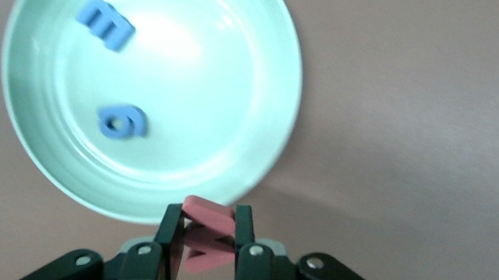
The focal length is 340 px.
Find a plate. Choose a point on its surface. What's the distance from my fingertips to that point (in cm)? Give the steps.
Where the fingertips would meet: at (208, 234), depth ≈ 16.4 cm
Plate: at (208, 64), depth ≈ 24.2 cm
Forward = object depth - fingertip depth = 24.2 - 16.4 = 7.8 cm
Right of the fingertips ≈ -0.5 cm
Down from the fingertips ≈ -9.1 cm
Distance = sqrt(forward^2 + right^2 + down^2) = sqrt(7.8^2 + (-0.5)^2 + (-9.1)^2) = 12.0 cm
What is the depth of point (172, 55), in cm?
24.4
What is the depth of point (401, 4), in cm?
23.7
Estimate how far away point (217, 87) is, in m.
0.24
